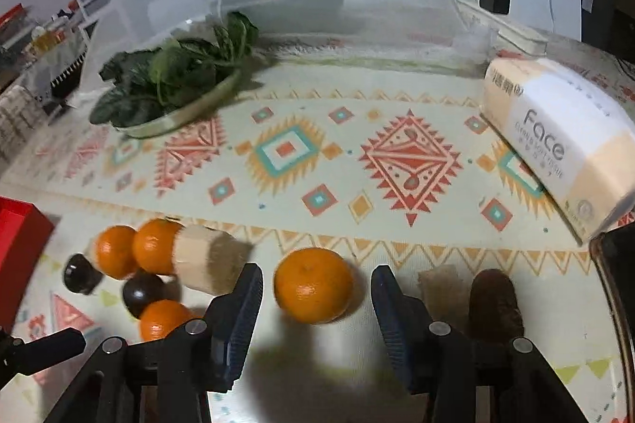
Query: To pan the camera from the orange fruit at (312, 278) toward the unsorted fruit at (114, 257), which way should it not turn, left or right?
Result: Right.
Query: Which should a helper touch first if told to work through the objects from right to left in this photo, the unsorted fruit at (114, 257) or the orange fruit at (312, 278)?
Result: The orange fruit.
